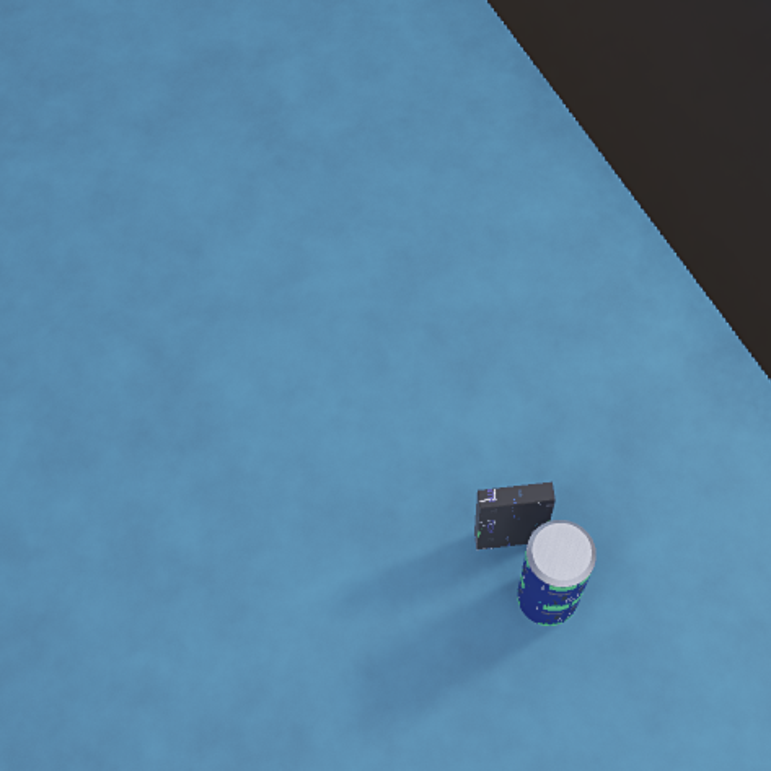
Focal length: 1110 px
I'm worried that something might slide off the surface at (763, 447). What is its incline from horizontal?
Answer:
Around 0 degrees
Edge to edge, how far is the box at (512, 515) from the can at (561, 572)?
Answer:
Around 0.02 meters
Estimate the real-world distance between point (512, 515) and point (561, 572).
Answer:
Around 0.09 meters
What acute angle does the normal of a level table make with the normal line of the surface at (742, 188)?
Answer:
Around 90 degrees
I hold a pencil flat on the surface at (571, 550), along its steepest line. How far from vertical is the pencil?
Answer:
Around 90 degrees
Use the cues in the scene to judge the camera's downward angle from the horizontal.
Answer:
Around 64 degrees
